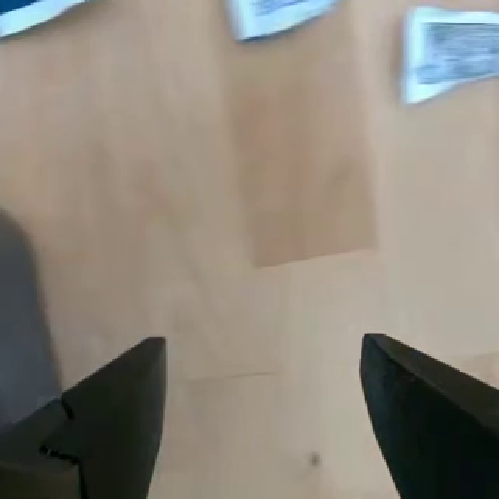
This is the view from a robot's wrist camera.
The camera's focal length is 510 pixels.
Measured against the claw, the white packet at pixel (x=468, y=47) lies right.
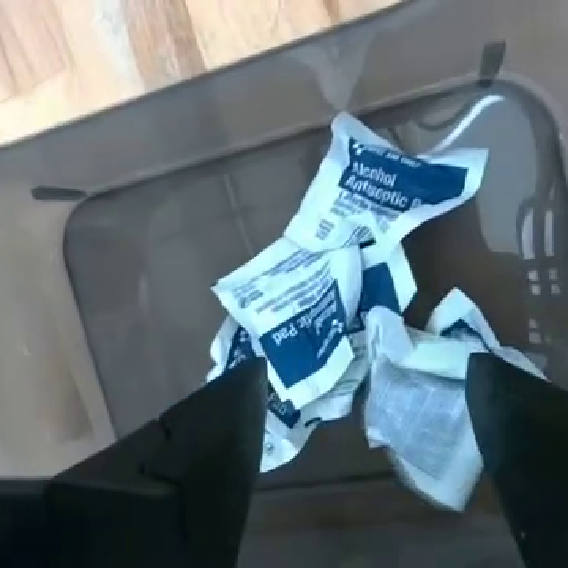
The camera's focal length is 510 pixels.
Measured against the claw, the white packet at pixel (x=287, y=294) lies left.
